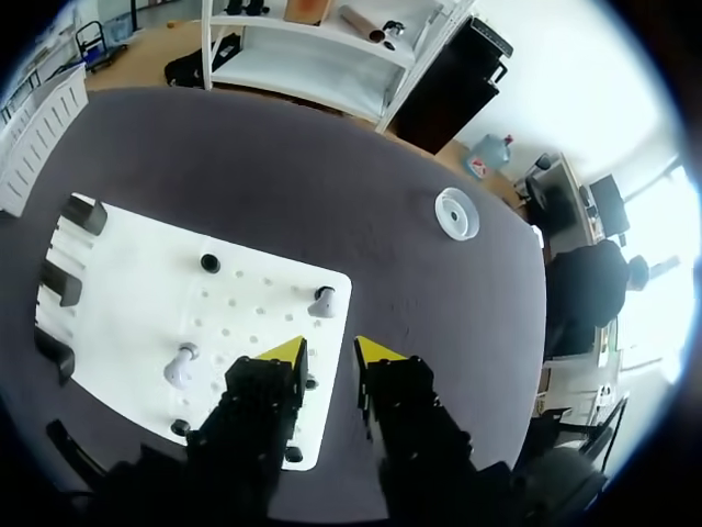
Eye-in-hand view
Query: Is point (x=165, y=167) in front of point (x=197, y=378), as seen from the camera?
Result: No
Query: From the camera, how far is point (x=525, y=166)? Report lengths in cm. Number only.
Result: 152.6
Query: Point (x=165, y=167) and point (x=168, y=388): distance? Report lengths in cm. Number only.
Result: 18.0
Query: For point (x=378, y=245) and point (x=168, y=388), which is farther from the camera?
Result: point (x=378, y=245)
